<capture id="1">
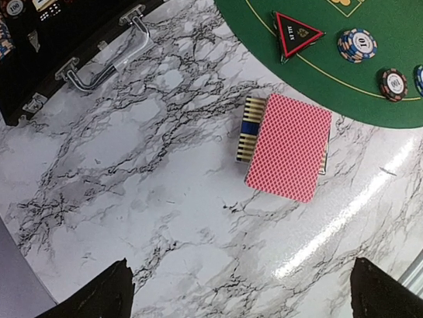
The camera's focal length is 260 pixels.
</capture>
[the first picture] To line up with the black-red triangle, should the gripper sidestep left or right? right
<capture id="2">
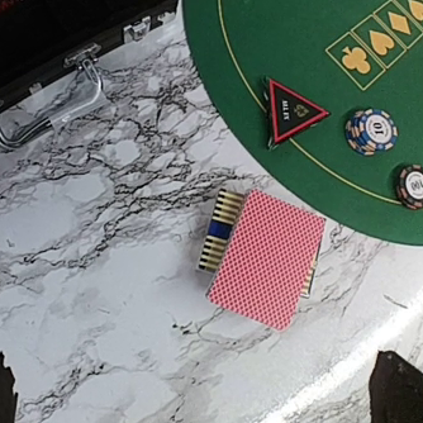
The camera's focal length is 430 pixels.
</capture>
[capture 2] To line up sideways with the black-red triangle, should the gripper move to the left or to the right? right
